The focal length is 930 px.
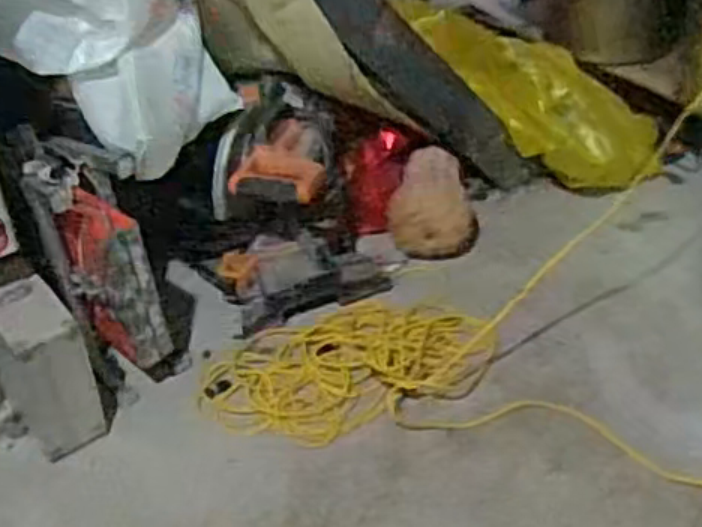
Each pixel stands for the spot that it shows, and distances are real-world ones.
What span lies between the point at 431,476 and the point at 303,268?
53.7 cm

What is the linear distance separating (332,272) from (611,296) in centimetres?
55.7

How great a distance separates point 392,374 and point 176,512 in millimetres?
445

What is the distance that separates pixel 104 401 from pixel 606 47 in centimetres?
145.5

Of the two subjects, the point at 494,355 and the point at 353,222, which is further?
the point at 353,222

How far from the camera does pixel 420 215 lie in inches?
80.06

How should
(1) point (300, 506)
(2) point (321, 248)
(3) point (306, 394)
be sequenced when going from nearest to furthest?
(1) point (300, 506), (3) point (306, 394), (2) point (321, 248)

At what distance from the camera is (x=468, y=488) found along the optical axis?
1.510 m

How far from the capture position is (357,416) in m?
1.618

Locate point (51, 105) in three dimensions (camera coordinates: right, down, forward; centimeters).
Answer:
(-51.8, -27.3, 157.3)

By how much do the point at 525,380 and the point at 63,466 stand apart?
0.837m

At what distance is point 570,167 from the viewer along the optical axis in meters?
2.098

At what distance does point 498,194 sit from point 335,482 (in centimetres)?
89.9

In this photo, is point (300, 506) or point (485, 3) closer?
point (300, 506)

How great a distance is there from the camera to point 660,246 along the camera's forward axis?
6.637ft

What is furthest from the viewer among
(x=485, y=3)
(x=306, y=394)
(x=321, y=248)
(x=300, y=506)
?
(x=485, y=3)

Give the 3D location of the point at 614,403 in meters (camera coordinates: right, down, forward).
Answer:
(0.459, 0.245, 1.671)

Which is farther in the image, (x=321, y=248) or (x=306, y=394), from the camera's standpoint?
(x=321, y=248)

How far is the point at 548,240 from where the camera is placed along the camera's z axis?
2063 mm

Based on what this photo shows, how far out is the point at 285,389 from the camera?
5.553 ft

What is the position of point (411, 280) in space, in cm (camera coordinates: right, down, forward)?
(12.5, 3.5, 195.9)

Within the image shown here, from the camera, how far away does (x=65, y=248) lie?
1.550 metres

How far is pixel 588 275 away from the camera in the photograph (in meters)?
1.908
